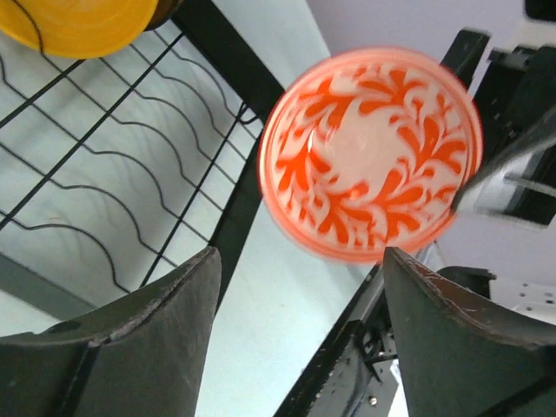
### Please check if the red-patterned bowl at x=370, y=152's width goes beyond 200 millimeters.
no

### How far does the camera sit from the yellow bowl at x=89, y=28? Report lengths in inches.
about 10.2 inches

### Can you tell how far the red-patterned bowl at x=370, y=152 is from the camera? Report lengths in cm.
about 20.9 centimeters

